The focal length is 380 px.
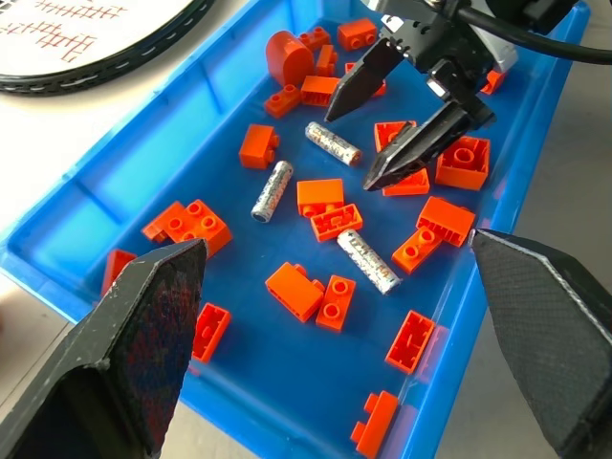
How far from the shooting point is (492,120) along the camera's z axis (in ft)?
0.666

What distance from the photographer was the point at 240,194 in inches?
10.71

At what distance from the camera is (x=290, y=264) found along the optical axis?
22.5 cm

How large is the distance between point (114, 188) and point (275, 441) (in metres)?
0.183

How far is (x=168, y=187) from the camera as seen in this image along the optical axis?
10.89 inches

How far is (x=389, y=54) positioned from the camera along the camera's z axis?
0.253m

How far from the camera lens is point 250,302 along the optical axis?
0.752ft

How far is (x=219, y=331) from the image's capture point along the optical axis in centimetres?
21.1

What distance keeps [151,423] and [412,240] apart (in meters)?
0.190

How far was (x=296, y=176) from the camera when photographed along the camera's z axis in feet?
0.909

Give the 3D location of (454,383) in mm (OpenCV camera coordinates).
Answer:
(59, 62, 152)

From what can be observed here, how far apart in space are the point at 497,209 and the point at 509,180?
0.020 meters

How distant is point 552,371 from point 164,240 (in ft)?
0.769

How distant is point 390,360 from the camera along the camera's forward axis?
19.5 cm

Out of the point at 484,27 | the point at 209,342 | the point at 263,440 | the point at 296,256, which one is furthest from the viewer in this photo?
the point at 296,256

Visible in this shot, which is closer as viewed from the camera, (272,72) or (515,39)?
(515,39)

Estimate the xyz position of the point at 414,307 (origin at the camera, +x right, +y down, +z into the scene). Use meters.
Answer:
(0.062, 0.045, 0.219)

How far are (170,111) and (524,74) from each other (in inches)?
10.78

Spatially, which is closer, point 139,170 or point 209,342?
point 209,342

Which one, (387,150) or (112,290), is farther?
(387,150)

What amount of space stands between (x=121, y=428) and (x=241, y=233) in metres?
0.197

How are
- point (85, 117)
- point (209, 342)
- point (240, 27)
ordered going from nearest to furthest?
1. point (209, 342)
2. point (240, 27)
3. point (85, 117)

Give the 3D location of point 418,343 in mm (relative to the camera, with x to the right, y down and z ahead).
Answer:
(59, 61, 202)
